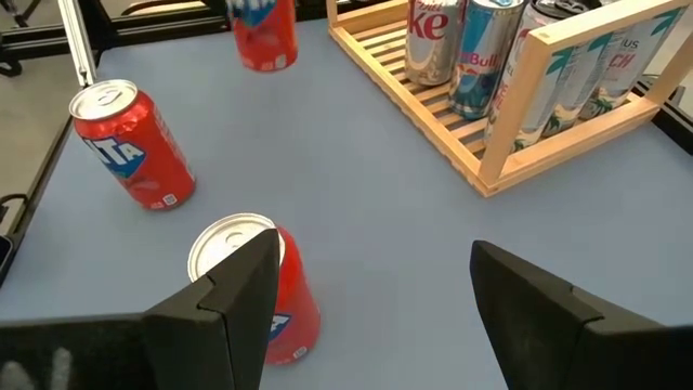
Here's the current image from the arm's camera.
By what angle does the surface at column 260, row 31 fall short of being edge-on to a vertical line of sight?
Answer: 1 deg
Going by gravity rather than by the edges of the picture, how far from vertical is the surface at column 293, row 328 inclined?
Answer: 0 deg
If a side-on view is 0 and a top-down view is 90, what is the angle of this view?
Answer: 51 deg
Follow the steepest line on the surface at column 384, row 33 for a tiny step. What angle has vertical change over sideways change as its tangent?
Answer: 2 deg
